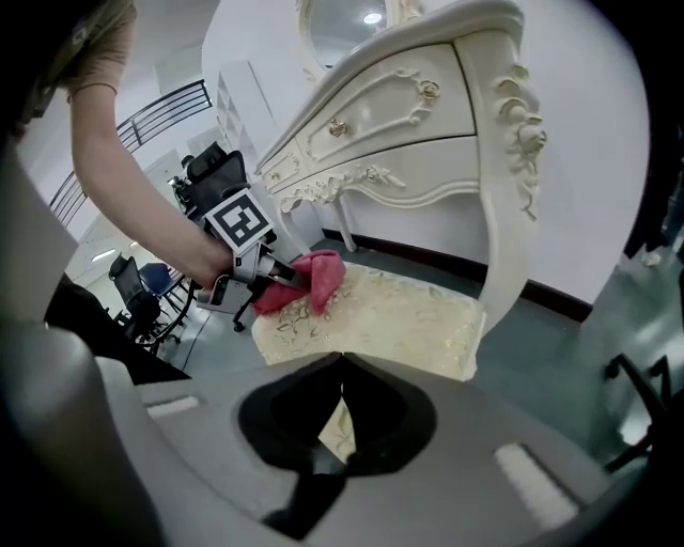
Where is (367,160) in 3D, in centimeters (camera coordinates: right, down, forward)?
(3.9, -19.4, 24.7)

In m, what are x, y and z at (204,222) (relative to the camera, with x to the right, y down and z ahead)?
(-0.185, -0.065, 0.168)

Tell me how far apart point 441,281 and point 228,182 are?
1.500 m

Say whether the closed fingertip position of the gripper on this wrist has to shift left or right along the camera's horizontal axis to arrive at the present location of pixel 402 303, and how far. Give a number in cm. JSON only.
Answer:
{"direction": "right", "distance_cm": 8.6}

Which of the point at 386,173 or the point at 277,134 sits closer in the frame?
the point at 386,173

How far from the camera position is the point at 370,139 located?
8.26 inches

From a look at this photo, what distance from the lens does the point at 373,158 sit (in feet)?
0.766

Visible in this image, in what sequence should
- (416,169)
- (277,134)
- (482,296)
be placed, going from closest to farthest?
(416,169), (482,296), (277,134)

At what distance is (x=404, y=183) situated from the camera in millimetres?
222

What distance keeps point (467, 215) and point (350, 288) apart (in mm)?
605

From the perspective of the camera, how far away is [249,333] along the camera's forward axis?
36.53 inches

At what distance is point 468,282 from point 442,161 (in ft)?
2.336

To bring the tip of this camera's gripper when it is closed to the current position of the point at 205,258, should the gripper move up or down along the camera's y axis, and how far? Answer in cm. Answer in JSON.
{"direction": "up", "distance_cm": 7.1}

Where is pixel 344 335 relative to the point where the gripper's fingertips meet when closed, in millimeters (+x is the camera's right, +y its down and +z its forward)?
(7, 32, 98)

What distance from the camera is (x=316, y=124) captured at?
10.87 inches

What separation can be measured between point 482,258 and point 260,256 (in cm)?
80.9

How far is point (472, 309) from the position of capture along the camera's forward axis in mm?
178

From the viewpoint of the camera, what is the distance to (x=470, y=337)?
0.160m

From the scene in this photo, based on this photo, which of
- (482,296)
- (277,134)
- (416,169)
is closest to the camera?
(416,169)

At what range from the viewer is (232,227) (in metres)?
0.170

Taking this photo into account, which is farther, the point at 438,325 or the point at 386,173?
the point at 386,173

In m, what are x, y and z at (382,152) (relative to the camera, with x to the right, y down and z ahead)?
(0.058, -0.186, 0.214)

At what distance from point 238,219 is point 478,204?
72.5 centimetres

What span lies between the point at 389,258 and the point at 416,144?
2.908 ft

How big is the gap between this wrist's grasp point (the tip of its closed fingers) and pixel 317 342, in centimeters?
11.7

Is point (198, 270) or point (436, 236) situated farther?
point (436, 236)

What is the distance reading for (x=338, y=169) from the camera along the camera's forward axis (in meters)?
0.329
